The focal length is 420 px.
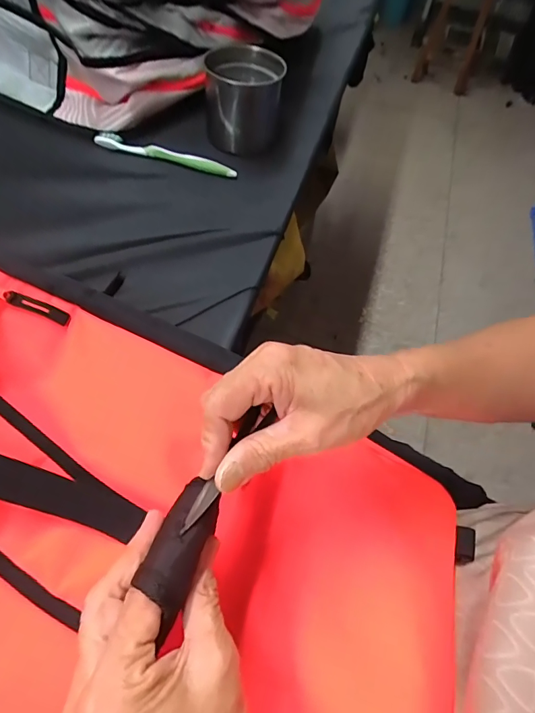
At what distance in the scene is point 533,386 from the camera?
305 millimetres

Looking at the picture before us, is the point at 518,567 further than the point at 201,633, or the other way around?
the point at 201,633

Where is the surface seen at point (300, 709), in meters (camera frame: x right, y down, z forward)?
(0.020, 0.211, 0.253)

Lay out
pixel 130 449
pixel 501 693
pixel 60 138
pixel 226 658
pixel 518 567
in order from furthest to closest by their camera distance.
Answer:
pixel 60 138 > pixel 130 449 > pixel 226 658 > pixel 518 567 > pixel 501 693

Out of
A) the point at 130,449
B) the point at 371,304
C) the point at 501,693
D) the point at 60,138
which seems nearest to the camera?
the point at 501,693

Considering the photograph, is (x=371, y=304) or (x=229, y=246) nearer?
(x=229, y=246)

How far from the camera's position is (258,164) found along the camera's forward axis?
0.557 m

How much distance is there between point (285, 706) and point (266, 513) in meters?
0.112

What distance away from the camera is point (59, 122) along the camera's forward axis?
1.851ft

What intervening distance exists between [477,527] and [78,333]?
0.381 meters

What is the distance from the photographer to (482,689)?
0.161 metres

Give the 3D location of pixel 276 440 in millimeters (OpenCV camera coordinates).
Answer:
(5, 47, 236)

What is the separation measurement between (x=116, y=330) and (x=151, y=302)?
96mm

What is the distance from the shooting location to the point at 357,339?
1367 millimetres

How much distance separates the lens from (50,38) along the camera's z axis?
1.739 ft

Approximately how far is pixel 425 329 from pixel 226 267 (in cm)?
115.0

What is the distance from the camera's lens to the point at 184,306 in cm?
42.5

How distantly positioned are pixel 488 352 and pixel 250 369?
0.183 m

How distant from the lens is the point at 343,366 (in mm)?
243

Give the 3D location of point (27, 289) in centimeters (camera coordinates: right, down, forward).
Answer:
(-19.8, -5.5, 34.8)

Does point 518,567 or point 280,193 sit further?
point 280,193

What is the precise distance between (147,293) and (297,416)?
0.273 m

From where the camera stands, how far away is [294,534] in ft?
1.013
